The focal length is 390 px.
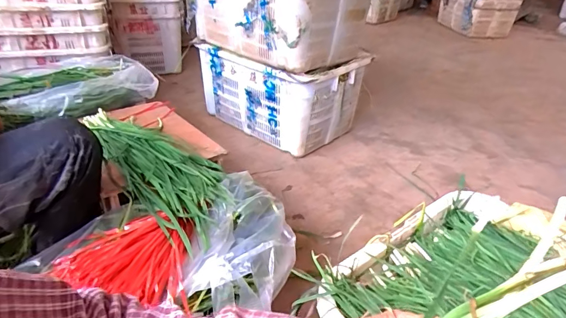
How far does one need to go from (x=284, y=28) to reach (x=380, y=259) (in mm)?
854

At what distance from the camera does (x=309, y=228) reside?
124.7 cm

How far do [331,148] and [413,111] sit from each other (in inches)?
28.38

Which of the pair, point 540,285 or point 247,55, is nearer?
point 540,285

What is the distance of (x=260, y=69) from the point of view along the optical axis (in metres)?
1.432

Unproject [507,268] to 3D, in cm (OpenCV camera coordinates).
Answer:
(36.8, 17.9, 63.3)

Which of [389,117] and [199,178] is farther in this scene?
[389,117]

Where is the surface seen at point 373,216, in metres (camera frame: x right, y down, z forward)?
(0.302, 0.193, 1.297)

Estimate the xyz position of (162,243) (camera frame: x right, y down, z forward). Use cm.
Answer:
(-24.7, 17.3, 79.4)

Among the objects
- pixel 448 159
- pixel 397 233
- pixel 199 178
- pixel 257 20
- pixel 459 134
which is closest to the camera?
pixel 397 233

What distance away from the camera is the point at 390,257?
678 mm

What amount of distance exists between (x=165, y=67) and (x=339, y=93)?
100.1 cm

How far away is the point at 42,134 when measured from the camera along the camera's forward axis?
2.318 ft

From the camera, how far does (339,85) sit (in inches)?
58.89

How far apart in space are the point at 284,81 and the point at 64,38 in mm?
796

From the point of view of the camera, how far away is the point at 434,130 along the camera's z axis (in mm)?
1934

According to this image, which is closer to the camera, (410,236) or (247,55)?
(410,236)

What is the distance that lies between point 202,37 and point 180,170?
2.538 ft

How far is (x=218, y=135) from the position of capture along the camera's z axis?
66.03 inches

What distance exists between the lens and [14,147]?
0.684m

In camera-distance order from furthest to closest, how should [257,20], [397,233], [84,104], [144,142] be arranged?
[257,20] > [84,104] > [144,142] > [397,233]

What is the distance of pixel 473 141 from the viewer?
181.3 cm

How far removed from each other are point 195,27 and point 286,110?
1.584ft
